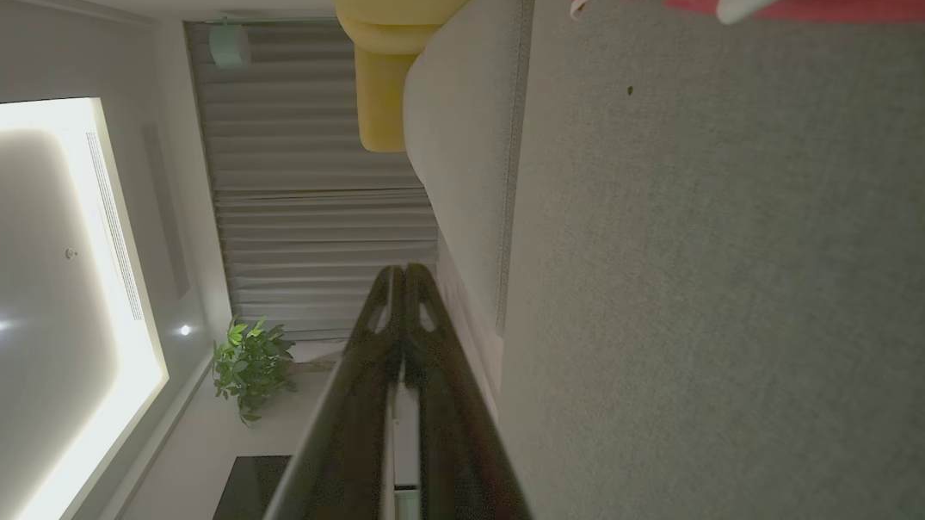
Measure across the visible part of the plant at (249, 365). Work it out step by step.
Physical size: about 72.3 cm
Edge pixels: (216, 391), (284, 339)
Size in the image = sqrt((284 - 216)^2 + (391 - 339)^2) = 86 px
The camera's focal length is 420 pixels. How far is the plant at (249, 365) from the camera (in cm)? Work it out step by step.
Depth = focal length * physical size / size in the image = 420 * 72.3 / 86 = 353.1 cm
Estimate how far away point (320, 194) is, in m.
3.798
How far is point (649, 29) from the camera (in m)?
0.185
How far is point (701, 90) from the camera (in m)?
0.156
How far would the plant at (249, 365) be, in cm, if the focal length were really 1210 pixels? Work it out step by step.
Depth = focal length * physical size / size in the image = 1210 * 72.3 / 86 = 1017.2 cm
